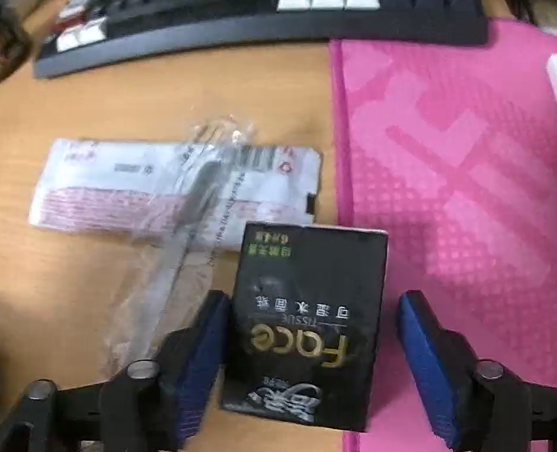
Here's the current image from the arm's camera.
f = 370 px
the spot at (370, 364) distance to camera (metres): 0.10
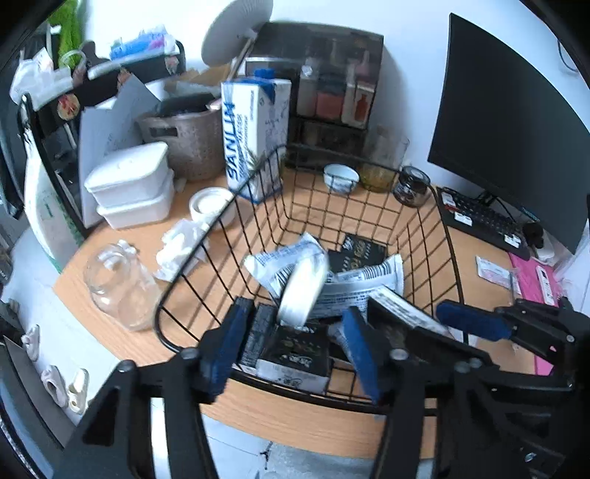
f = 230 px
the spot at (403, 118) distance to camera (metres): 0.42
